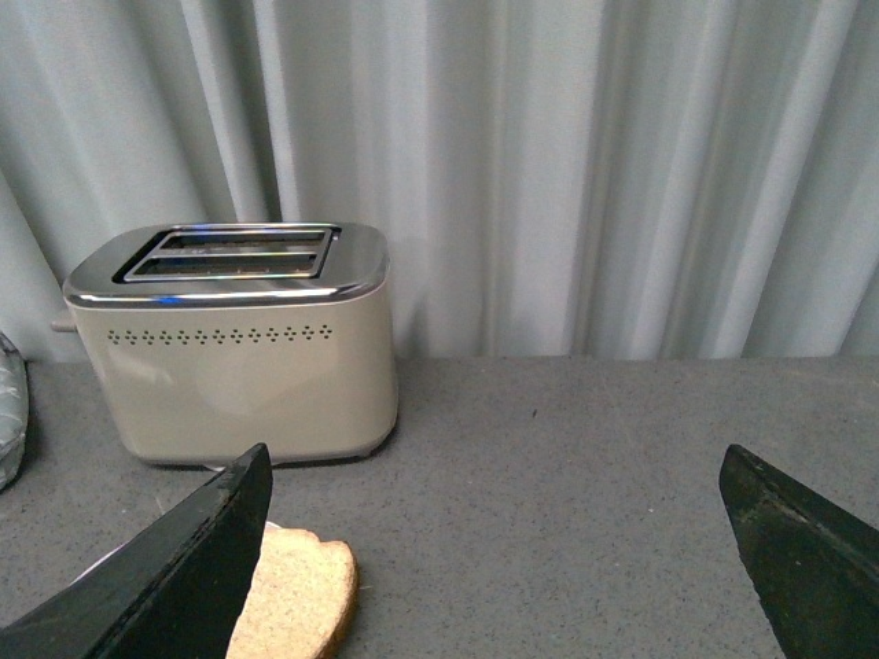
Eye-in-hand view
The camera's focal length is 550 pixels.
Someone directly in front of the camera, looking back at it, wants to face the toaster. Should they turn right or left?
Answer: right
Which direction of camera yaw, right or left, would bring the toaster closer to the middle of the image?
Answer: left
